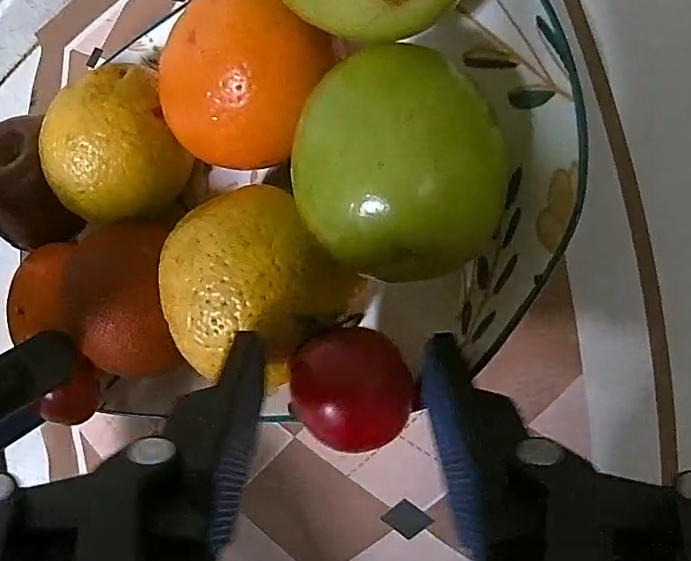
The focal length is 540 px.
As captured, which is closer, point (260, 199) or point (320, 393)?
point (320, 393)

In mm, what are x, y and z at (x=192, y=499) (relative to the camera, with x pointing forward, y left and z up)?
(68, 20, -30)

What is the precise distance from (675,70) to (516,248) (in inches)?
2.74

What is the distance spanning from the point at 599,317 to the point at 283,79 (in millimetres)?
108

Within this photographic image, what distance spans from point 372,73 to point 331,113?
13 mm

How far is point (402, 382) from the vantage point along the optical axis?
0.11m

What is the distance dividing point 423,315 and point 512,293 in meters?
0.03

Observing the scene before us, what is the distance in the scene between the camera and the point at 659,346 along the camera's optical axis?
5.04 inches

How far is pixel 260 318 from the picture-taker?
0.13 metres

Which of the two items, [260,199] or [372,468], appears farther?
[372,468]

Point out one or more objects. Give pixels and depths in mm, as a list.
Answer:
- patterned bowl (575,140): 113 mm

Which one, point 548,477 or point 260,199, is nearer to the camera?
point 548,477

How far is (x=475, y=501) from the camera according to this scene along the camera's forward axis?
0.07m

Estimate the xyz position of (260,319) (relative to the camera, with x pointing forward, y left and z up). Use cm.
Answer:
(13.2, 2.1, -1.0)

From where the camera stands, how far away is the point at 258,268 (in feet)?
0.43

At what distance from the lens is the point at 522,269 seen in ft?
0.41

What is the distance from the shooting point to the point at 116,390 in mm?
219

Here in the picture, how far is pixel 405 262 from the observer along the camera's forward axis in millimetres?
118
